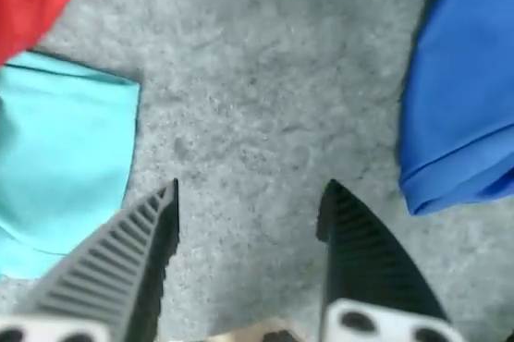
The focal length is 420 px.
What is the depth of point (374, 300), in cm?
8.0
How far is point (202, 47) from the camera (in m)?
0.207
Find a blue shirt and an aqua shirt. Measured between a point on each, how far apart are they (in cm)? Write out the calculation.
Blue shirt: at (458, 83), depth ≈ 21.0 cm
Aqua shirt: at (43, 177), depth ≈ 21.5 cm
Gap in the image plane ≈ 21.5 cm
Depth gap = 21.5 - 21.0 = 0.5 cm
Distance = √(gap in the image plane² + depth gap²) = √(21.5² + 0.5²) = 21.5 cm
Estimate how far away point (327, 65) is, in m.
0.212
